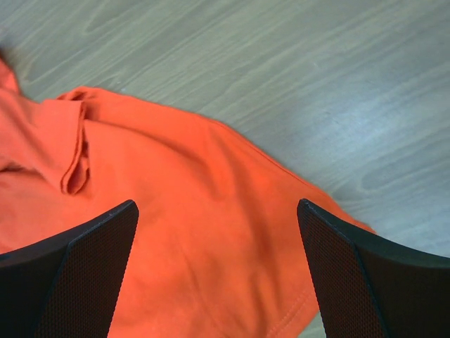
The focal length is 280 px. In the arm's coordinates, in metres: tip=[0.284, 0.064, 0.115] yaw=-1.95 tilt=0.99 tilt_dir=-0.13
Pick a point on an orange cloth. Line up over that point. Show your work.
Orange cloth: at (218, 267)
Spot straight below the gripper: (260, 200)
Offset right in the picture ≈ -0.041 m
Offset up in the picture ≈ -0.063 m
Picture right, in the arm's axes = (cos(yaw), sin(yaw)) = (cos(-1.95), sin(-1.95)) = (-0.370, -0.929)
Picture up, in the arm's axes = (-sin(yaw), cos(yaw)) = (0.929, -0.370)
Move = offset right × picture right + offset up × picture up = -0.041 × (-0.370, -0.929) + (-0.063) × (0.929, -0.370) = (-0.043, 0.061) m
Target = tip + move = (0.284, 0.064) + (-0.043, 0.061) = (0.241, 0.125) m
Length of the move = √((-0.043)² + 0.061²) = 0.075 m
Lined up before moving (within 0.02 m)? 0.075 ≥ 0.02, so no
